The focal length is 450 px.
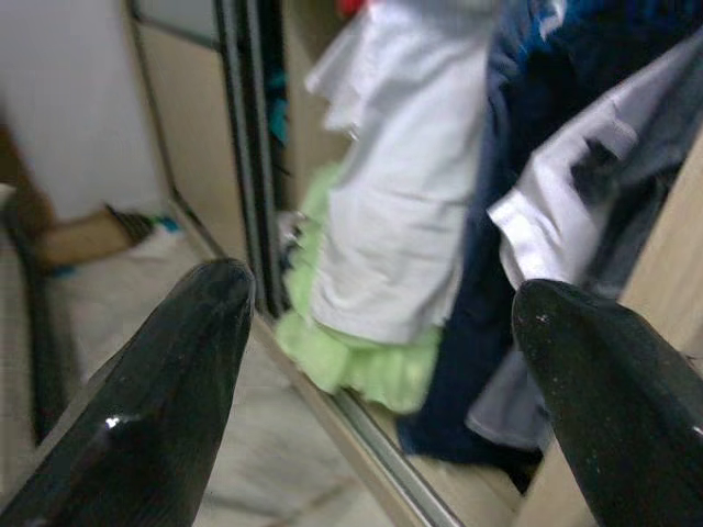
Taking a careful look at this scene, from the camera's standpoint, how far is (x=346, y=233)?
0.676 metres

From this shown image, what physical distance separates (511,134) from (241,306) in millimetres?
491

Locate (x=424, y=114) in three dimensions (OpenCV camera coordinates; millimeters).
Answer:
(103, -218, 646)

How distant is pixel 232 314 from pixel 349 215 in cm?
59.4

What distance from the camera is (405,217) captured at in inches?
25.81

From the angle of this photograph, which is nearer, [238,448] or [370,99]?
[370,99]

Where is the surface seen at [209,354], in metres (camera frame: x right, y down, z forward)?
(-0.024, 0.015, 0.072)

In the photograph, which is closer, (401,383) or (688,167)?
(688,167)

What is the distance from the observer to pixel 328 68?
0.658 metres

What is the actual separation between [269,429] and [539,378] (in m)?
0.946

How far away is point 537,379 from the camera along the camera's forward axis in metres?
0.094

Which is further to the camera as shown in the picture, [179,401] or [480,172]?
[480,172]

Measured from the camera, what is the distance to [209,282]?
0.275ft

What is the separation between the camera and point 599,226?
15.88 inches

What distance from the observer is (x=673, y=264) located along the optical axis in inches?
11.36

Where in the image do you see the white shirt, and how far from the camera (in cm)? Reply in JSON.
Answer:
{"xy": [406, 210], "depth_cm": 65.5}

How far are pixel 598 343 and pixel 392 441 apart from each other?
850mm

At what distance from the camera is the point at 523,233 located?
438 millimetres
